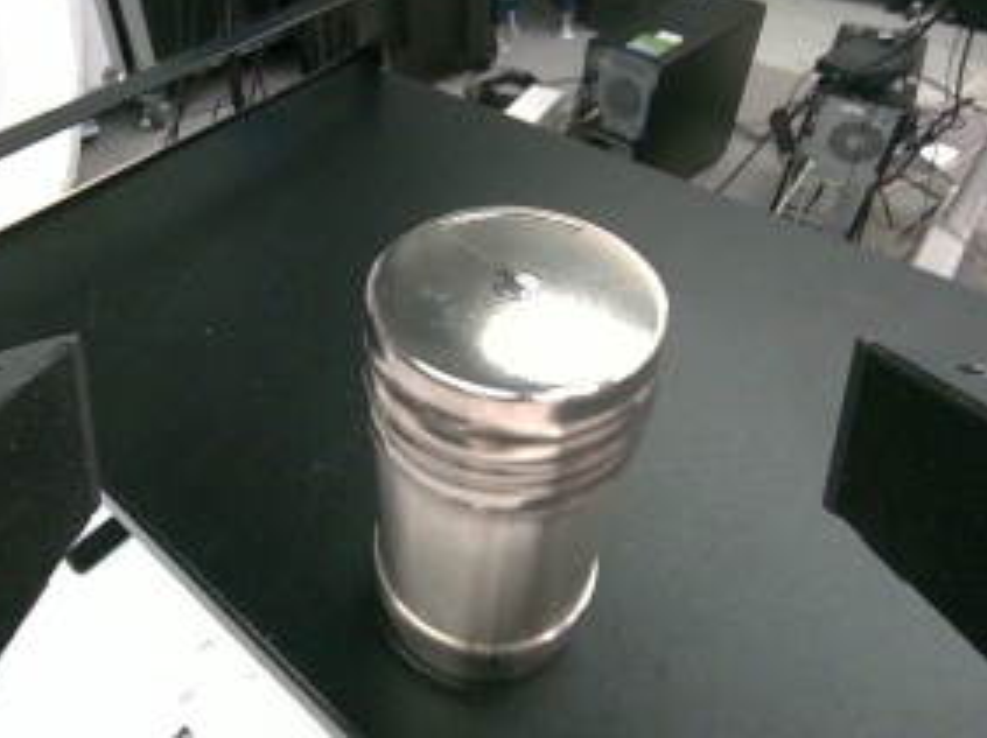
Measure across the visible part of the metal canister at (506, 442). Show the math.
True size ≈ 3.5 cm
Opposite edges: (377, 438), (636, 447)
Apparent size = √((636 - 377)² + (447 - 438)²) = 259 px
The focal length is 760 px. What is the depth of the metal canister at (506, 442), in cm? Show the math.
Distance from the camera = focal length × true size / apparent size = 760 × 3.5 / 259 = 10.3 cm
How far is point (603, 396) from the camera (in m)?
0.091
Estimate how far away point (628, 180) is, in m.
0.262
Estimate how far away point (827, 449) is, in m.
0.176
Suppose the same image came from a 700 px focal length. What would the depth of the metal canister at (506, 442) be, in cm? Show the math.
Distance from the camera = focal length × true size / apparent size = 700 × 3.5 / 259 = 9.5 cm
